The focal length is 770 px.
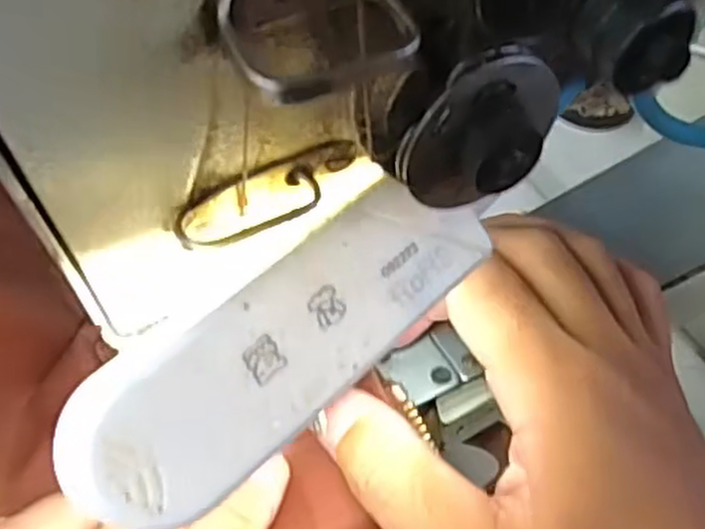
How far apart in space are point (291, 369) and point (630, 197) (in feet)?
0.69

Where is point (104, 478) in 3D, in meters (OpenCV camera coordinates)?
(-0.031, 0.027, 0.104)

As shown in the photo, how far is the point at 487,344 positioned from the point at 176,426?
0.366 ft

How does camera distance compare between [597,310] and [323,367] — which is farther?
[597,310]

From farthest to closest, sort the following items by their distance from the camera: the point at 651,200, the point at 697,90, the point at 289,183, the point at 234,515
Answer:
the point at 697,90 > the point at 651,200 > the point at 234,515 > the point at 289,183

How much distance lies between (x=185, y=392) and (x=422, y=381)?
0.478 ft

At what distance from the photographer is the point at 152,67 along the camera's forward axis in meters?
0.09

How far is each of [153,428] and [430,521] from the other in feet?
0.34

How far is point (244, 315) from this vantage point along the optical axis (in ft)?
0.38

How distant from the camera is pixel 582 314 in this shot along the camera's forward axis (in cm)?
21.2

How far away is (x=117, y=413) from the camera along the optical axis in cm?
10.5

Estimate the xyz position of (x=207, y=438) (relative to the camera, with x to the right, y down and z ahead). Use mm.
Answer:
(-20, 24, 110)

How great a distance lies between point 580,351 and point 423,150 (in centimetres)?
10.2

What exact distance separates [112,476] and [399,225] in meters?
0.06

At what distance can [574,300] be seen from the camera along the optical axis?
0.706ft

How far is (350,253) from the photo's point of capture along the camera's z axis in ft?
0.41

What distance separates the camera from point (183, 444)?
109mm

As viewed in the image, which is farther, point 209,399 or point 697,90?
point 697,90

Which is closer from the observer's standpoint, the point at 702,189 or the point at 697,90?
the point at 702,189

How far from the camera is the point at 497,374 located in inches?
7.86

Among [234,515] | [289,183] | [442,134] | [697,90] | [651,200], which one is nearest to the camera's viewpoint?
[442,134]

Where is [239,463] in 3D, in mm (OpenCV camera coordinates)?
(-16, 28, 112)

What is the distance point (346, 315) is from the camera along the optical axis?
12.3 cm
